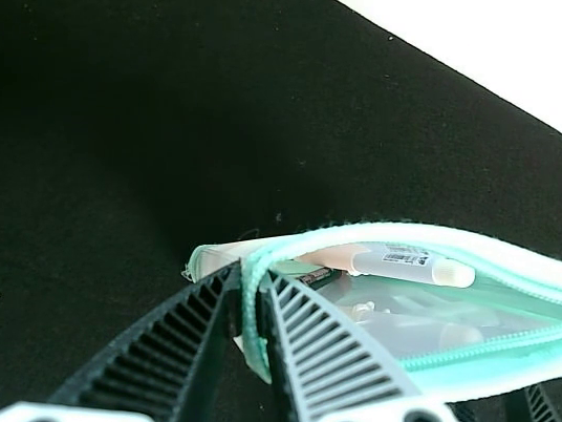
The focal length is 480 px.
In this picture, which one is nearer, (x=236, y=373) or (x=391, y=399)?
(x=391, y=399)

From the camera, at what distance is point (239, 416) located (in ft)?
0.83

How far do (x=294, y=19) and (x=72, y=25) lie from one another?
0.373 feet

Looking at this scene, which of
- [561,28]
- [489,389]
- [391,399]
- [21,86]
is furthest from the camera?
[561,28]

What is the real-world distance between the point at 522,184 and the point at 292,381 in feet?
0.83

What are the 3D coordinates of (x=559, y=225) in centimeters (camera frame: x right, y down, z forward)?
(17.1, 0.9, 29.6)

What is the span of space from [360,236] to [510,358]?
5.1 cm

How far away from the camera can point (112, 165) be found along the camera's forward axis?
240 mm

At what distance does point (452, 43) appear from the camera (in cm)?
28.0

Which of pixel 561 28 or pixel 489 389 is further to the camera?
pixel 561 28

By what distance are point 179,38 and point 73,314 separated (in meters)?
0.15

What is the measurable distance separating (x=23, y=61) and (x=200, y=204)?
109 millimetres

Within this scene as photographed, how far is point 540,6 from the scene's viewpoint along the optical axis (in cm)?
29.2

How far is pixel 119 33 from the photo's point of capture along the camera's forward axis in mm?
240

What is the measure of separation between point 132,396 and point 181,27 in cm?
20.7

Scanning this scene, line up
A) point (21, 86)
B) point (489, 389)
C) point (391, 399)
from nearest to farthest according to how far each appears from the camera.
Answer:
point (391, 399) < point (489, 389) < point (21, 86)

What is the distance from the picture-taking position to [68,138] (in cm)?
23.5

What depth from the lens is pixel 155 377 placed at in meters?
0.09

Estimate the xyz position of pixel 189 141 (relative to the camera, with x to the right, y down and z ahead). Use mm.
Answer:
(-48, -36, 248)

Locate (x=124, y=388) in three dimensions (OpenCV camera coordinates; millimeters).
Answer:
(-28, 32, 85)

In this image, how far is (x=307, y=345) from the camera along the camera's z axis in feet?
0.32

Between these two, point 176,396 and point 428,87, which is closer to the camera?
point 176,396

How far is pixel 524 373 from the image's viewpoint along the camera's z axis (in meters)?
0.12
